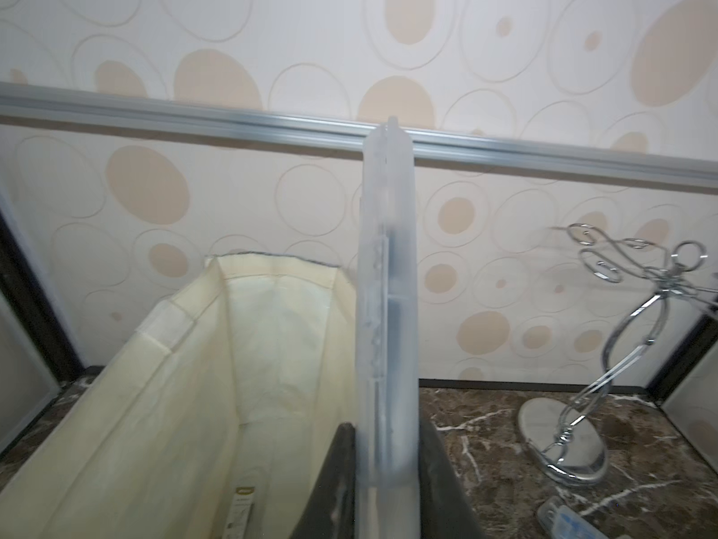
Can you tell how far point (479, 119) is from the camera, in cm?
38.8
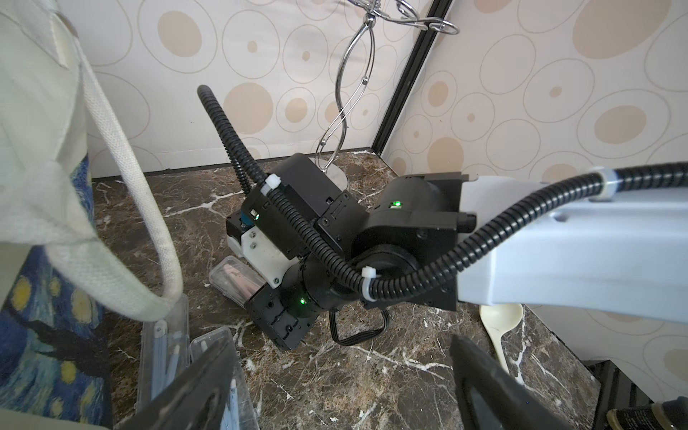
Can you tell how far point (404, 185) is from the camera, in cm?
17.1
